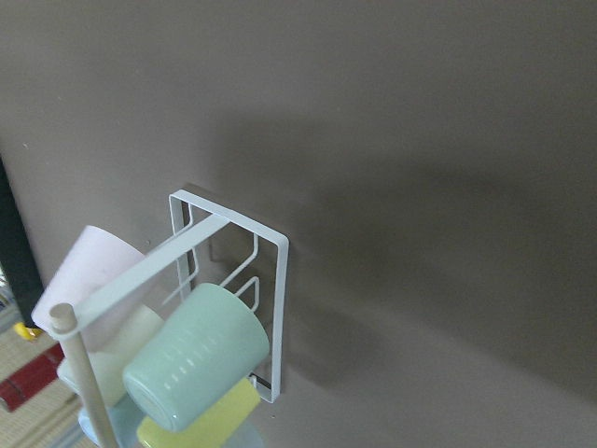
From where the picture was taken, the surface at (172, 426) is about 279 millimeters away.
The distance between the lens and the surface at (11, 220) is 667 millimeters.
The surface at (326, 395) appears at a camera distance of 452 millimeters.
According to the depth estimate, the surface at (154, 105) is 393 millimeters from the camera.
